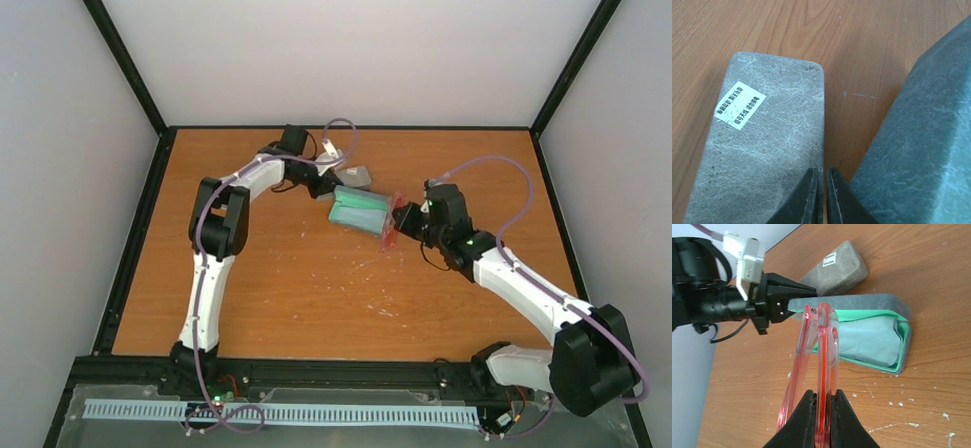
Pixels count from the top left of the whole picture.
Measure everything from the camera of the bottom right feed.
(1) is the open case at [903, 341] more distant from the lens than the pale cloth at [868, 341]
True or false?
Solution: False.
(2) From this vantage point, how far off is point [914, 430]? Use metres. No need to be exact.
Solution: Relative to the camera, point [914, 430] sits at a depth of 0.20 m.
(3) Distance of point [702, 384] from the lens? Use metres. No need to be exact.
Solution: Measured from the camera, point [702, 384] is 0.66 m away.
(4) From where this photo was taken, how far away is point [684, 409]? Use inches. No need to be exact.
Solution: From where the picture was taken, point [684, 409] is about 24 in away.
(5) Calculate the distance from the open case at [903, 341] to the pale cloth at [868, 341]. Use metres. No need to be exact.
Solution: The real-world distance between the open case at [903, 341] and the pale cloth at [868, 341] is approximately 0.05 m.
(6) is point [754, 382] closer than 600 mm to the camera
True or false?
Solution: True.
